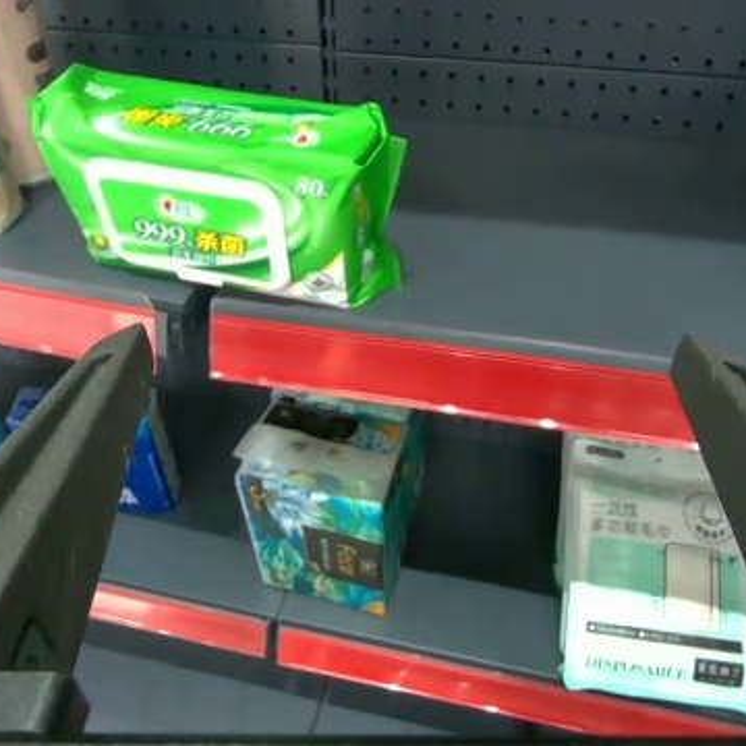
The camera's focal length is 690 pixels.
Could you tell me how long the green packet at 226,185 is in the real world? Round it. Write numbers in words. nineteen centimetres
I need the width of the green packet at 226,185. Round it. Write numbers in words. eleven centimetres
What's the range from the camera to the green packet at 226,185? Round it. Write numbers in words. thirty-five centimetres
